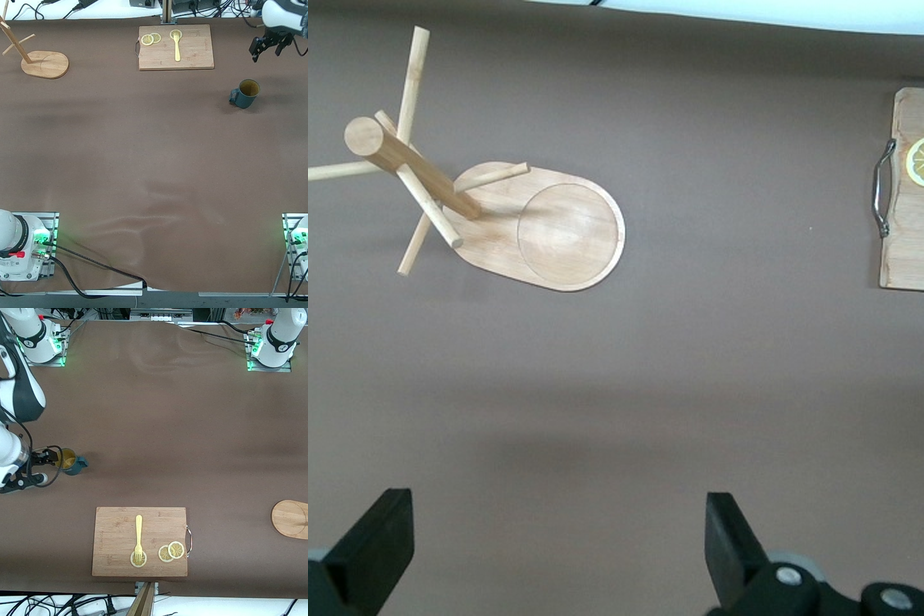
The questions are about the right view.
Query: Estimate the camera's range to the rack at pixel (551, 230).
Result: Approximately 590 mm.
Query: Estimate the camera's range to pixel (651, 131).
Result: Approximately 599 mm.
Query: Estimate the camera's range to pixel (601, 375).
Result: Approximately 605 mm.
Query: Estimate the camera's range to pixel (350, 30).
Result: Approximately 572 mm.
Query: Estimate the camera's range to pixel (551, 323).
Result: Approximately 599 mm.
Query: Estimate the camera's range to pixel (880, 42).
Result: Approximately 610 mm.
